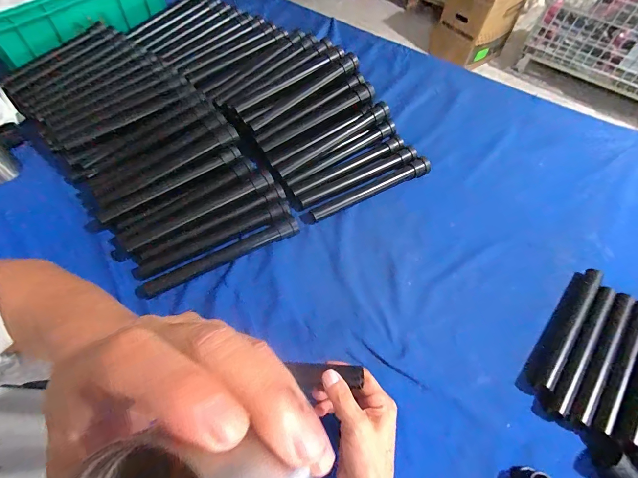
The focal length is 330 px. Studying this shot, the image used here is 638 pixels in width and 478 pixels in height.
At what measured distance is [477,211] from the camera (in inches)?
22.88

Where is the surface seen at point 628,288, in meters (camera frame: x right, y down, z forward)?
(0.466, 0.075, 0.500)

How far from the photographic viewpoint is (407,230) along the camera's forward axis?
0.56 m

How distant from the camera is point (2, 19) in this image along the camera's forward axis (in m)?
0.62

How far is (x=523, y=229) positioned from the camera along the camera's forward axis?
558 millimetres

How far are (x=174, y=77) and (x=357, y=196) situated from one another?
423mm

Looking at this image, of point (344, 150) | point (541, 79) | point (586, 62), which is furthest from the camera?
point (541, 79)

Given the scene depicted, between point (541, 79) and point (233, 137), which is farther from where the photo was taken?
point (541, 79)

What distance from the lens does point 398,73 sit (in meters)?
0.80

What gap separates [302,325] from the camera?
0.49 meters

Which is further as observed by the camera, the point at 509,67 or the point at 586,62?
the point at 509,67

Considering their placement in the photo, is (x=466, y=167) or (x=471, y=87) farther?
(x=471, y=87)

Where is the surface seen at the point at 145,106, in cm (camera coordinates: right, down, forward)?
(-31.9, -24.3, 61.2)

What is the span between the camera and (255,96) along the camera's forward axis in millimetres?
626

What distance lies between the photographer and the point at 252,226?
0.55 m

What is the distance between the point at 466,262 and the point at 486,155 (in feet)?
0.83

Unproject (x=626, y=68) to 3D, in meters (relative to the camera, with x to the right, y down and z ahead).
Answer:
(1.454, -0.808, 1.576)

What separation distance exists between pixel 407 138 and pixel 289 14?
640mm

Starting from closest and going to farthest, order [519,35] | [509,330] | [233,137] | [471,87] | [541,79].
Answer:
[509,330] → [233,137] → [471,87] → [541,79] → [519,35]

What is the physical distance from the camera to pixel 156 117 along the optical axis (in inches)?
23.70

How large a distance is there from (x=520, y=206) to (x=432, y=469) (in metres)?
0.44

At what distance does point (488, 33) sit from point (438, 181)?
1.62 m

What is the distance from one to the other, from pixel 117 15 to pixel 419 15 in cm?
206.9
